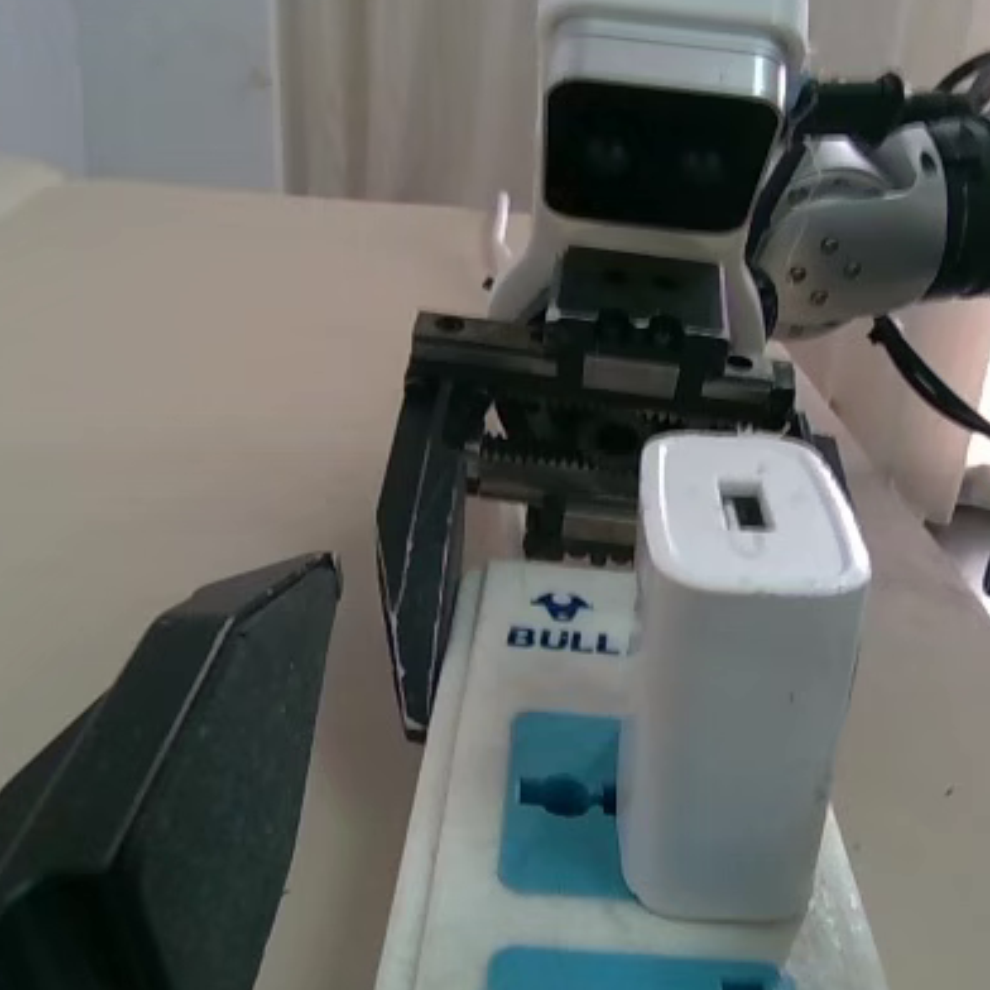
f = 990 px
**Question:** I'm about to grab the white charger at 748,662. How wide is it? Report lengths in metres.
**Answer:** Approx. 0.024 m.

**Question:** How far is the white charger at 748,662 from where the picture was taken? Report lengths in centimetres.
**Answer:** Approx. 10.7 cm.

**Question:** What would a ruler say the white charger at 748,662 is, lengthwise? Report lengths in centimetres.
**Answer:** Approx. 6.1 cm.

